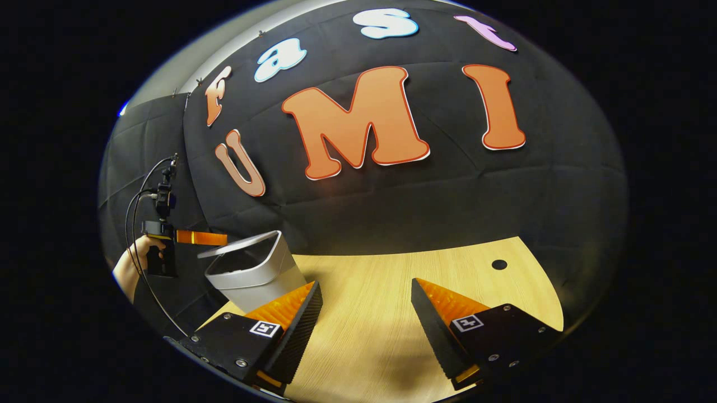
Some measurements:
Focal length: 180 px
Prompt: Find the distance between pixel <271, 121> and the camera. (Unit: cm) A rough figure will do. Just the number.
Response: 50

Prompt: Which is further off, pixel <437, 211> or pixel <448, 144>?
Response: pixel <437, 211>

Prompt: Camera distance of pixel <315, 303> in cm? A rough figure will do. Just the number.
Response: 12

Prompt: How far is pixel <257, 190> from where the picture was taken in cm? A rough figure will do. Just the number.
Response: 61

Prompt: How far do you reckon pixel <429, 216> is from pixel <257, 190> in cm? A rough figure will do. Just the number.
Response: 64

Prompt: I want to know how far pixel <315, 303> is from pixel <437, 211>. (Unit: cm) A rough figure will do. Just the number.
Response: 51

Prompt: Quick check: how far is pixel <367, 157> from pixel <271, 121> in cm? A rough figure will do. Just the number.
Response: 36

